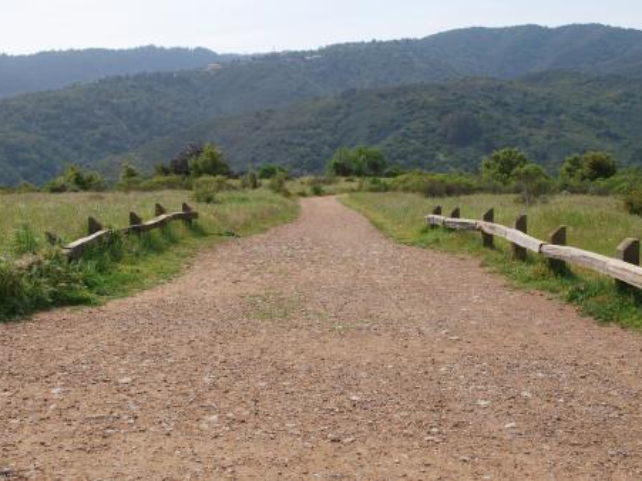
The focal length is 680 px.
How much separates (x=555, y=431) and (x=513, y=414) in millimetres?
399

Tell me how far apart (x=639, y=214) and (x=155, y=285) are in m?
18.3

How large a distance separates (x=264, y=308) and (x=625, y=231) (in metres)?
10.6

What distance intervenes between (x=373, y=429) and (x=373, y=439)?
0.62 ft

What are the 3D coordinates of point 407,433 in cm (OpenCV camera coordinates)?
(62, 138, 485)

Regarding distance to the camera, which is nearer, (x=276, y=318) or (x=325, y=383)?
(x=325, y=383)

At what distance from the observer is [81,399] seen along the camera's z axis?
5456 mm

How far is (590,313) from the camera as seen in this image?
878cm

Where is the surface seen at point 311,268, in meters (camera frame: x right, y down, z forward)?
(-0.19, 0.53, 12.98)

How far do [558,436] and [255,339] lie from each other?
3.58 meters

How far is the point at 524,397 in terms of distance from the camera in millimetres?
5621

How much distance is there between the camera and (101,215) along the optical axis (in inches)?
718

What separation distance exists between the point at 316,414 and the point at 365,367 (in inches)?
52.3

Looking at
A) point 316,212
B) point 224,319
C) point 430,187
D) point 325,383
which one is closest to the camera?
point 325,383

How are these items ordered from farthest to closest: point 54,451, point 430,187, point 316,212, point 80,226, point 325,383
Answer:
point 430,187, point 316,212, point 80,226, point 325,383, point 54,451

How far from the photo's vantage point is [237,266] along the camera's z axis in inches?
514

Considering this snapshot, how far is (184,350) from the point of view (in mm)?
6971

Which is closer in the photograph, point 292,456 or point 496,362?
point 292,456

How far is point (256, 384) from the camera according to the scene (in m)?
5.88

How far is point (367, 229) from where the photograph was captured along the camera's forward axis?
22.8 m

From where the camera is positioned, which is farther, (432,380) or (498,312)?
(498,312)

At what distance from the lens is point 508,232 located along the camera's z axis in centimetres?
1308

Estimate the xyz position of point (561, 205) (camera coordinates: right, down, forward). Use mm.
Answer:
(9343, -1354, 26304)
